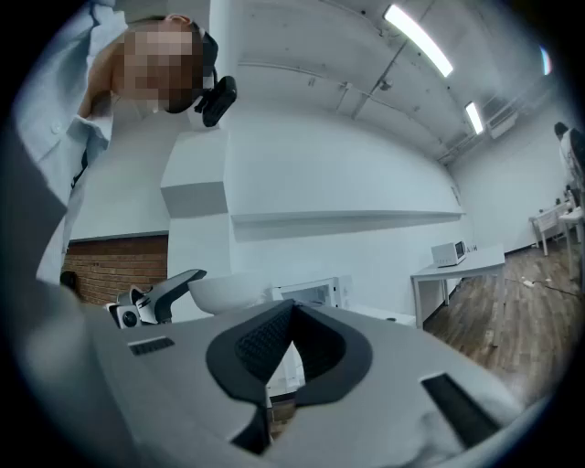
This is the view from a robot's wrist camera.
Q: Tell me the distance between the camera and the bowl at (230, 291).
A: 0.12 m
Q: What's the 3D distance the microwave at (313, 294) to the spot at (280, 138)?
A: 1.34 m
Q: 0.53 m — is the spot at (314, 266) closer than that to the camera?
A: nope
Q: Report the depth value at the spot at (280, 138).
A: 1.12 m
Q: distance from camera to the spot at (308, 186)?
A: 1.02 m
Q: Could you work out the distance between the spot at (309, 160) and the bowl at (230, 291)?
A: 1.21 m
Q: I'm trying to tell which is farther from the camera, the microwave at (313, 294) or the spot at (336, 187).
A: the spot at (336, 187)
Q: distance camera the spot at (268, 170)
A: 0.98 m
